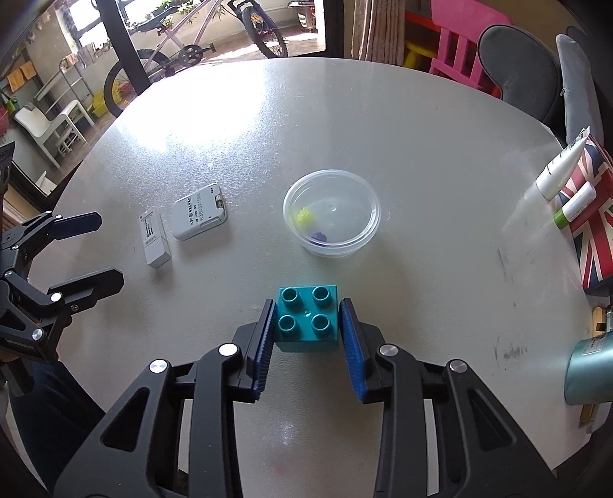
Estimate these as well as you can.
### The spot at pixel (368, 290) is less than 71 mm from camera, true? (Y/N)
N

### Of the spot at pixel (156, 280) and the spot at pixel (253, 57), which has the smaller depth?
the spot at pixel (156, 280)

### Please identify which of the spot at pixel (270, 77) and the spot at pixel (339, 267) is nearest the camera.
the spot at pixel (339, 267)

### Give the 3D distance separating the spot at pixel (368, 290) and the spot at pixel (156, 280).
about 157 mm

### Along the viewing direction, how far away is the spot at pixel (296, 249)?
about 158 mm

